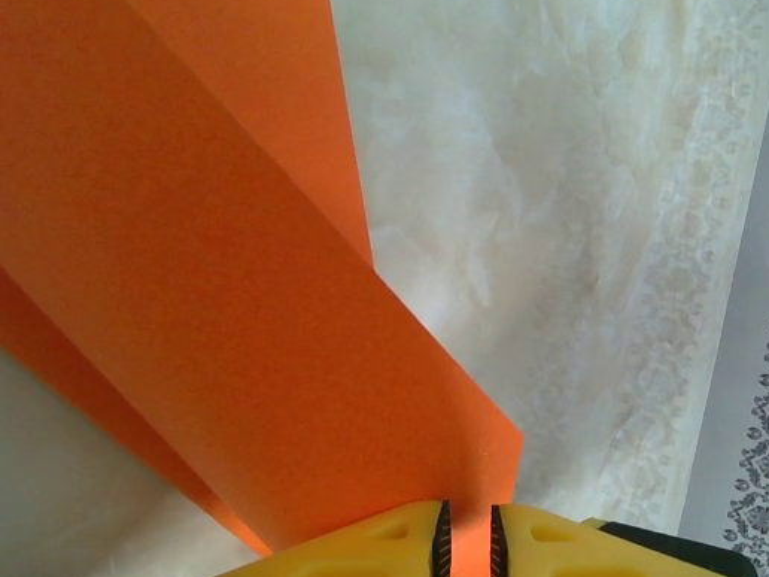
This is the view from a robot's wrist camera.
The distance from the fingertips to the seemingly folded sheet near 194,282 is 5.6 cm.
